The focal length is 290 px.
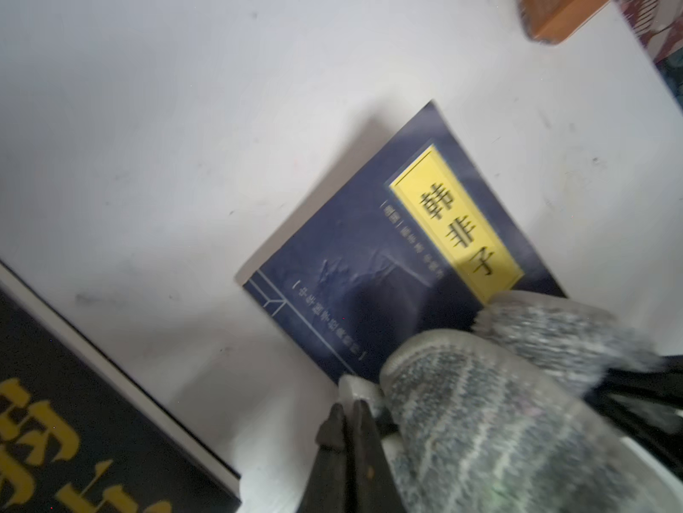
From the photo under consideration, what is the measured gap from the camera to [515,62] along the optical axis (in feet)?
0.80

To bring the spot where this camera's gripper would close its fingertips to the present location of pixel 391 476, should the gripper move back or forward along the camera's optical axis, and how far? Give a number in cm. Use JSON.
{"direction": "back", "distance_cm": 3.0}

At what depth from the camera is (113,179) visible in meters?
0.13

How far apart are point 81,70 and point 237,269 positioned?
0.11 m

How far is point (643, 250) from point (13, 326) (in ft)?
1.33

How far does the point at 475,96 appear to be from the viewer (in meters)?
0.22

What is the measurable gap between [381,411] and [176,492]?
0.254 ft

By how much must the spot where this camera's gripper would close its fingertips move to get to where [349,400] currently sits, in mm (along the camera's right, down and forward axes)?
(1, 1, 12)

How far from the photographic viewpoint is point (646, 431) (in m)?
0.13

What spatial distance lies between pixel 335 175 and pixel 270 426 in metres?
0.12

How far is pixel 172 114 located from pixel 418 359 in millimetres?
154

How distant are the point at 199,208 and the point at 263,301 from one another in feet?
0.17

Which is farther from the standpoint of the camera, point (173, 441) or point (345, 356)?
point (345, 356)

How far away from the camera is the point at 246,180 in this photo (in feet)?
0.49

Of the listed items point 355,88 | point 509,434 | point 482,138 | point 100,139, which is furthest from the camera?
point 482,138

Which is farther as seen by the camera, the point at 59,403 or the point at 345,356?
the point at 345,356

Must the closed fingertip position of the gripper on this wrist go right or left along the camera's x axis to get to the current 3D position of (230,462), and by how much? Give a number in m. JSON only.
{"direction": "left", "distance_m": 0.050}

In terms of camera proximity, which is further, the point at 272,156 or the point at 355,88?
the point at 355,88

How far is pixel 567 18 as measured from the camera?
0.777 feet

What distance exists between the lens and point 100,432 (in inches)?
3.92

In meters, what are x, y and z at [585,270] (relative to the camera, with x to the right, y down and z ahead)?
(0.191, 0.010, 0.220)

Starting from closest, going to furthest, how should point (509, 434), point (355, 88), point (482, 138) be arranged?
point (509, 434) → point (355, 88) → point (482, 138)

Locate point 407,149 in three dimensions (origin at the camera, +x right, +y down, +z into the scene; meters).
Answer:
(0.035, -0.053, 0.150)

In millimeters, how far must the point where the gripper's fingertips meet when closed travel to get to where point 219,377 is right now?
67

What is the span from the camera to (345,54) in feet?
0.59

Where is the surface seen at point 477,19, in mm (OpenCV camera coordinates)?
(114, -185, 235)

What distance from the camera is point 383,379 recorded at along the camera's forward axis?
0.11 m
